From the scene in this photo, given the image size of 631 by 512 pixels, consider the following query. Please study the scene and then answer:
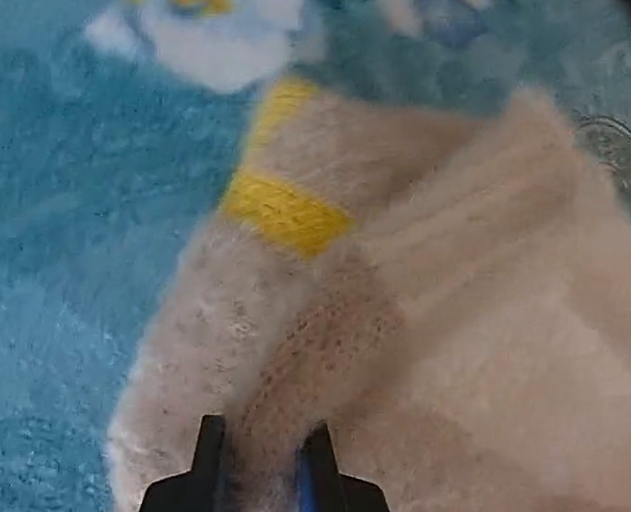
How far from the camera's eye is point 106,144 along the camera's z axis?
0.471ft

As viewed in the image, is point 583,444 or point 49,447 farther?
point 583,444

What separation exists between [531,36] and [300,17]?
0.372 ft

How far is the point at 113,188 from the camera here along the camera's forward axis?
146 mm

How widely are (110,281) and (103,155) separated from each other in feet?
0.11

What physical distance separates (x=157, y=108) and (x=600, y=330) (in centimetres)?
16.6

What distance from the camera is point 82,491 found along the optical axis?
147mm

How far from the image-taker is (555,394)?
7.11 inches

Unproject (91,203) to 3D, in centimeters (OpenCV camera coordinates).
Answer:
(-5.9, -1.4, 14.3)

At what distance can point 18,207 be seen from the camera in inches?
5.28

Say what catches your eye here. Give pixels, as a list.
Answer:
- beige fuzzy sweater (476, 336)

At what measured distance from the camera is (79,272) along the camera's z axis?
0.469 ft

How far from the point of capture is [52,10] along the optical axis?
132 mm

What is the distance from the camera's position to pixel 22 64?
0.13m

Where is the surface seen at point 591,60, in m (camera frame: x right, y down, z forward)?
(0.137, -0.095, 0.244)

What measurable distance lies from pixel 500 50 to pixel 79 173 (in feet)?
0.55

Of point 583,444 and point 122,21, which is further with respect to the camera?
point 583,444
